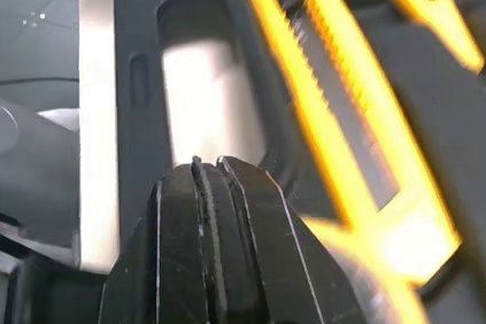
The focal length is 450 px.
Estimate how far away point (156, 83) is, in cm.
13.9
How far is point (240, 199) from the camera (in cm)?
7.3
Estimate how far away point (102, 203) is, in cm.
13.9
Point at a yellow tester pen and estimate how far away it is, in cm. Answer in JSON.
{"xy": [383, 191], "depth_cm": 11.4}
